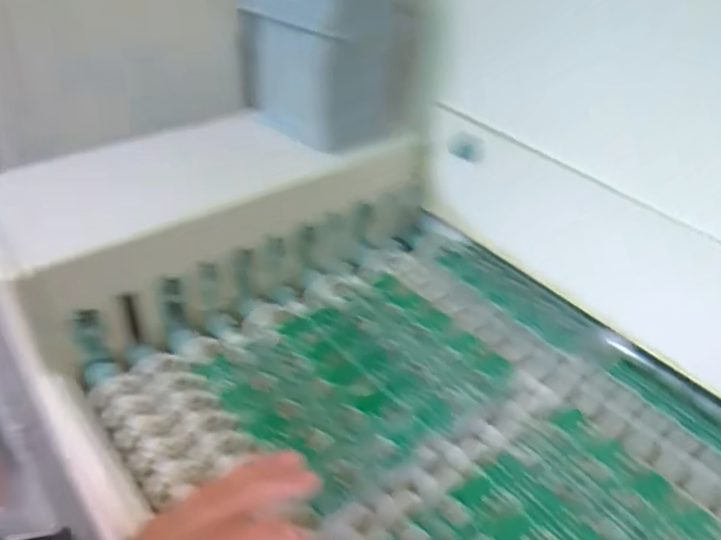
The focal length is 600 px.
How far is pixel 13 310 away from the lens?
0.449 meters

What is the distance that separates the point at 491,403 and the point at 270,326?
0.198 metres

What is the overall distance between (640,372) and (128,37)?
750 millimetres

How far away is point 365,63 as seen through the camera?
508 mm

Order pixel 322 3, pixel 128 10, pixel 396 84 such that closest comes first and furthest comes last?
pixel 322 3
pixel 396 84
pixel 128 10

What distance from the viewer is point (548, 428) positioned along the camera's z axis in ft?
1.502

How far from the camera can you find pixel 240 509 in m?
0.296

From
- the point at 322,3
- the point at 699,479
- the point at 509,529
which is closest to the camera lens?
the point at 509,529

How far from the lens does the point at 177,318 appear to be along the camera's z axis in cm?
52.8

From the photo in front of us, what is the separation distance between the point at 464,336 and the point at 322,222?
179 millimetres

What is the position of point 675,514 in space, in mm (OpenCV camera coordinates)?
(210, 164, 400)

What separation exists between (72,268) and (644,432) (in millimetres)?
451

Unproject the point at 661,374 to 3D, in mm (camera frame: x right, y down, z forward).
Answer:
(254, 88, 507)

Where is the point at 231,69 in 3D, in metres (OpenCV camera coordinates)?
(-0.192, -0.298, 0.893)

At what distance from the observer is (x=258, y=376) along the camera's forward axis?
0.473 m

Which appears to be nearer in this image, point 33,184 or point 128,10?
point 33,184

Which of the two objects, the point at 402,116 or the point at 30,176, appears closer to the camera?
the point at 30,176

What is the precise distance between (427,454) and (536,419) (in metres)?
0.097

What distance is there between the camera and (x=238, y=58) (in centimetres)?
87.4

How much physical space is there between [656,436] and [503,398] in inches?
4.73

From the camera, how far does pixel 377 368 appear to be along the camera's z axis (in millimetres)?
488

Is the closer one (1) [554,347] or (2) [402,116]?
(1) [554,347]

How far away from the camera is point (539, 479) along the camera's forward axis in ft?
1.378
